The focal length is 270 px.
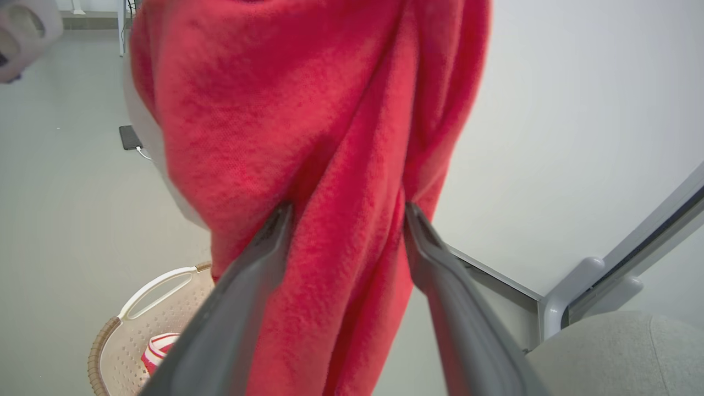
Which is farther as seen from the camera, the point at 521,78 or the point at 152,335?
the point at 521,78

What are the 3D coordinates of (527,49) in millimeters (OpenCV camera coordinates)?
(321, -267, 473)

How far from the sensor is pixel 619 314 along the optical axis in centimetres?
35.6

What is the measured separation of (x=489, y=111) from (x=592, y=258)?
386mm

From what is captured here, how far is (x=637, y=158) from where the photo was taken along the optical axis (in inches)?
17.81

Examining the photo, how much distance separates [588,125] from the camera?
1.544ft

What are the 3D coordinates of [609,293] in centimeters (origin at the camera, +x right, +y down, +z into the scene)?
(56.8, 21.1, 56.0)

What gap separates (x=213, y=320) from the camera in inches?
2.34

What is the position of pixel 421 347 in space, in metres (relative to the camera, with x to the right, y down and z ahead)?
(0.153, 0.323, 0.569)

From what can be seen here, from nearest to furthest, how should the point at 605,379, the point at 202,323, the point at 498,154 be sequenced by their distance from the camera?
the point at 202,323 → the point at 605,379 → the point at 498,154

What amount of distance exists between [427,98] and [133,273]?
2.249ft

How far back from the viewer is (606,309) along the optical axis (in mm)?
574

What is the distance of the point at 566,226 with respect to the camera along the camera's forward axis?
1.840ft

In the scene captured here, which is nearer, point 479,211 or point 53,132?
point 479,211

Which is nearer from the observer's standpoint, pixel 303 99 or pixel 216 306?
pixel 216 306

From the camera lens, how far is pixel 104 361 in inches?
13.06

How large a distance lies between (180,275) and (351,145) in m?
0.432

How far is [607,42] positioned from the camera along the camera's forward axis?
412 millimetres

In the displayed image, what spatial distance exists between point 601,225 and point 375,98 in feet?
2.192

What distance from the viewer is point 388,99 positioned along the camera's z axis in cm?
8.8

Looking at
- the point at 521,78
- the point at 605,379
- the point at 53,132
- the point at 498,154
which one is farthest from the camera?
the point at 53,132

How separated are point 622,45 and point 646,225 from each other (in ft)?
1.102
